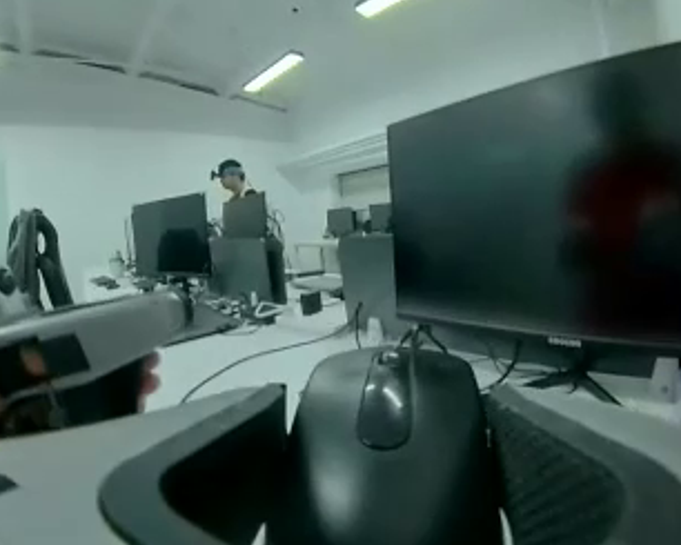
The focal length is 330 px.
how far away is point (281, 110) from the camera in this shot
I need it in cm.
I'd say 581.0 cm.
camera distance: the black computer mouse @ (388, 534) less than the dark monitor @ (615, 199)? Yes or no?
yes
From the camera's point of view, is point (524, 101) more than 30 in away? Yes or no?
no
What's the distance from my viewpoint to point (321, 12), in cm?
Approximately 319.4 cm.
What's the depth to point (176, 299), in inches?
It's about 6.9 in away.
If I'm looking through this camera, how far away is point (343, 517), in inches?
Its depth is about 3.3 in.
